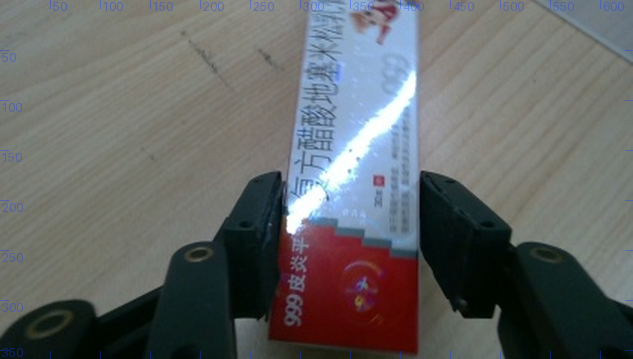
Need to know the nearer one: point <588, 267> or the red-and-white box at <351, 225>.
red-and-white box at <351, 225>

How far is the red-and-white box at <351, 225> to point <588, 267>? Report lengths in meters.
0.09

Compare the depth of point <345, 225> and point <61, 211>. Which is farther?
point <61, 211>

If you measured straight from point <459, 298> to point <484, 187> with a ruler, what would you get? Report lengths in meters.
0.06

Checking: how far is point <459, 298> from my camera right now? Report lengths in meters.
0.07

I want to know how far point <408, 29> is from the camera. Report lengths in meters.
0.12

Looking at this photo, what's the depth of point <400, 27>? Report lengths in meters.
0.12

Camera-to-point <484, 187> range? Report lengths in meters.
0.12

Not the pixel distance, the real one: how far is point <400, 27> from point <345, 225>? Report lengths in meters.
0.08

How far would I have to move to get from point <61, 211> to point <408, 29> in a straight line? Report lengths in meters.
0.15

